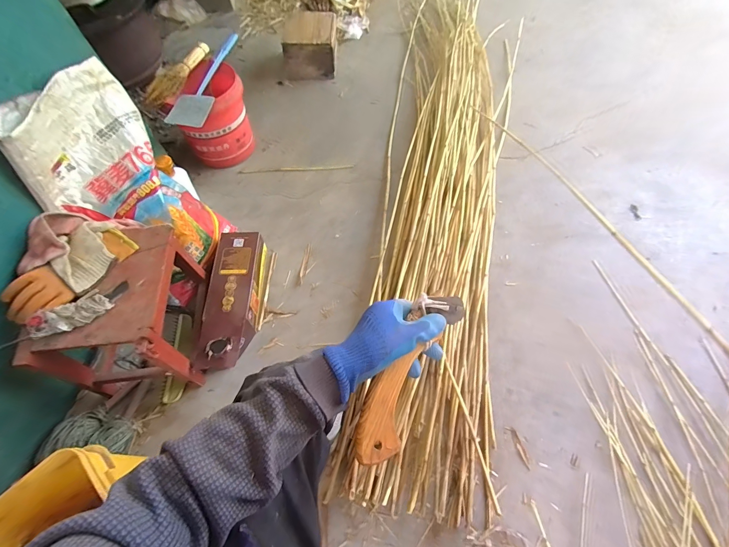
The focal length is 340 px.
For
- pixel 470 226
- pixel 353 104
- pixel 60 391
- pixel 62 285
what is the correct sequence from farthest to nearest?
pixel 353 104 > pixel 470 226 > pixel 60 391 > pixel 62 285

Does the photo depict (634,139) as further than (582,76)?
No

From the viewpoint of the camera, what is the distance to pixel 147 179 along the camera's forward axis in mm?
834

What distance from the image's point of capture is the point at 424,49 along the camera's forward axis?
1590 millimetres

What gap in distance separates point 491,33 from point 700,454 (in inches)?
70.53

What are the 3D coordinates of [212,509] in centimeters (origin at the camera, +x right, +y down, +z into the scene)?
(-14.0, 21.7, 31.1)

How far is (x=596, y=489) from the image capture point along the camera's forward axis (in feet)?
2.464

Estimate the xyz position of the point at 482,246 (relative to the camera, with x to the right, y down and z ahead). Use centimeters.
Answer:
(35.7, -8.2, 102.4)

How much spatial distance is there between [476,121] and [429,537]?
1.297m

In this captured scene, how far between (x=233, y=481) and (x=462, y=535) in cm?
63.8

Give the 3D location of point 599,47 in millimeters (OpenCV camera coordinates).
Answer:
(1134, -1088, 1630)

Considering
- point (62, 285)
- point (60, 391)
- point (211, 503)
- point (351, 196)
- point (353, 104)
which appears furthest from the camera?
point (353, 104)

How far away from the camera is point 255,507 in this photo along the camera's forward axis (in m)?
0.345

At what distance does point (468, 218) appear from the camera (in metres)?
1.058

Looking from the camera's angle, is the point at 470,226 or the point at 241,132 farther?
the point at 241,132

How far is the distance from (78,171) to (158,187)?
16.1 centimetres

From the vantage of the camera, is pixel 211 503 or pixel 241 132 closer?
pixel 211 503

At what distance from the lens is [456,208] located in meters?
1.057

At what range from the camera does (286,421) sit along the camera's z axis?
344 mm

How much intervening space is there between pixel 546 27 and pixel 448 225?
1.486 metres

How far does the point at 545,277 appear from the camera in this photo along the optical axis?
1029 millimetres

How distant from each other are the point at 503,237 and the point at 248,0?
6.177ft

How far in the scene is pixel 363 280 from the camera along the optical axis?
104.0 cm
